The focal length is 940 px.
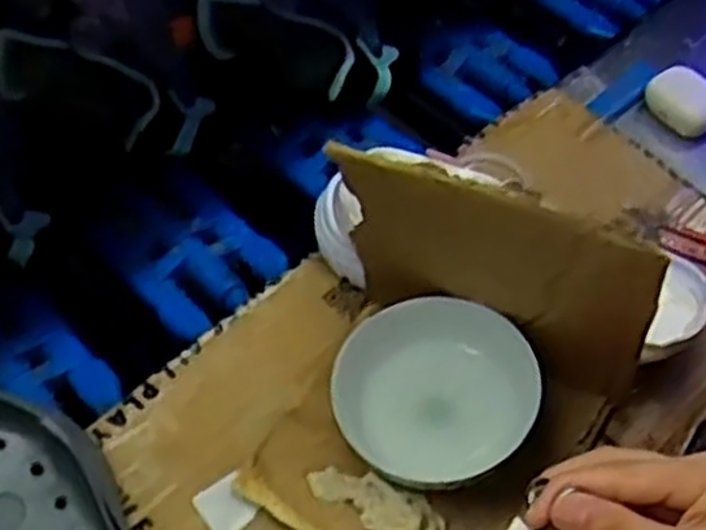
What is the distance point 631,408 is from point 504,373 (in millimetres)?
97

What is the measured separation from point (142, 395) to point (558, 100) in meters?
0.360

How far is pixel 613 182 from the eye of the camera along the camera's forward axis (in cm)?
65.0

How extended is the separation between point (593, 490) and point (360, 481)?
0.174 metres

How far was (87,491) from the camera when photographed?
500 millimetres

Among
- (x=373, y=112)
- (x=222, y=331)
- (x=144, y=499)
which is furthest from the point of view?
(x=373, y=112)

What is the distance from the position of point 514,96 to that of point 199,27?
0.254 meters

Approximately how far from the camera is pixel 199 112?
72.7 cm

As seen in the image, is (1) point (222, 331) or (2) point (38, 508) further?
(1) point (222, 331)

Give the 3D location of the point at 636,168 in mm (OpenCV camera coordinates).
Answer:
(203, -70, 659)

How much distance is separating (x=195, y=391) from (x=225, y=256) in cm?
14.1

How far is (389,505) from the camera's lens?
20.46 inches

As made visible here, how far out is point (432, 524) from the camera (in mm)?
512

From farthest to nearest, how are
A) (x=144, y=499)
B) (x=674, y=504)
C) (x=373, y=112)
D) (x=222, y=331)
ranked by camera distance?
(x=373, y=112), (x=222, y=331), (x=144, y=499), (x=674, y=504)

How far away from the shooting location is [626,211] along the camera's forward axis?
0.639 metres

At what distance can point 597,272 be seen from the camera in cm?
44.0

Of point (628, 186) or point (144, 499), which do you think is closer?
point (144, 499)

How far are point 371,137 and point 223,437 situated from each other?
325 millimetres

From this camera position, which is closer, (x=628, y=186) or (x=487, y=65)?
(x=628, y=186)

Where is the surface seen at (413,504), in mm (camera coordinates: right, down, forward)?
(33, 132, 518)

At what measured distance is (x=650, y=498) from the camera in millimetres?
384

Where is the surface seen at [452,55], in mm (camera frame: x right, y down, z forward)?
(86, -180, 817)

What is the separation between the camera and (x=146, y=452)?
0.574 meters
